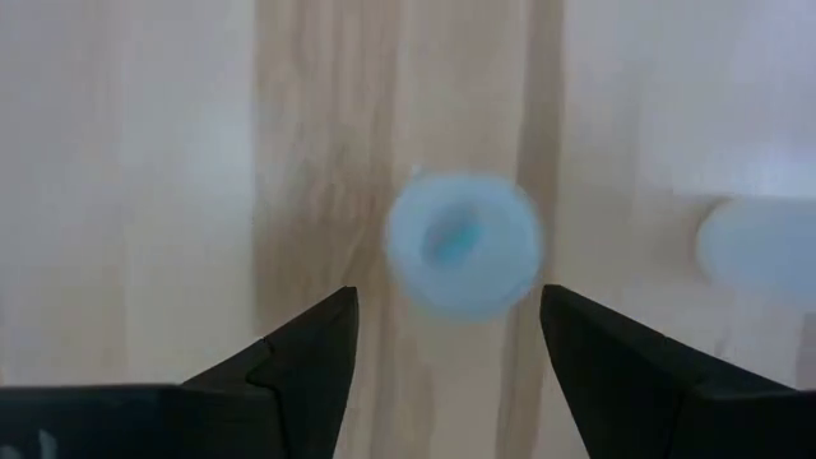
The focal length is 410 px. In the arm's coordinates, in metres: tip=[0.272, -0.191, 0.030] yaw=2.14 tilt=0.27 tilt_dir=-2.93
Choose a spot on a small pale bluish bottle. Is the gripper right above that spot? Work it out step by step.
Small pale bluish bottle: at (462, 245)
Going straight down, the gripper lands at: (430, 277)
Offset right in the image ~ 0.012 m
Offset up in the image ~ 0.011 m
Image right, in the arm's axes = (cos(yaw), sin(yaw)) = (cos(2.14), sin(2.14)) = (-0.539, 0.842)
Image up, in the arm's axes = (-sin(yaw), cos(yaw)) = (-0.842, -0.539)
Move = offset right * image right + offset up * image up = 0.012 * (-0.539, 0.842) + 0.011 * (-0.842, -0.539) = (-0.016, 0.004) m
Goal = tip + move = (0.272, -0.191) + (-0.016, 0.004) = (0.256, -0.187) m
Length of the move = sqrt((-0.016)**2 + 0.004**2) = 0.016 m
Lined up (within 0.02 m)? 0.016 < 0.02, so yes
